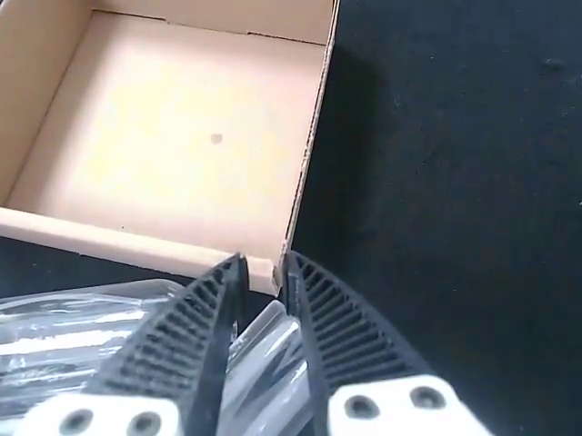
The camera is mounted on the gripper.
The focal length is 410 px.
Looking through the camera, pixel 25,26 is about 20 cm away.
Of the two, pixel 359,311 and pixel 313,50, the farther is pixel 313,50.
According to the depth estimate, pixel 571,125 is 21 cm from the camera.
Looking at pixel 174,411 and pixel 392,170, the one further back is pixel 392,170.
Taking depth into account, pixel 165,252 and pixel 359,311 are 8 cm apart.
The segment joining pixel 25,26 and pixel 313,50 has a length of 15 cm.
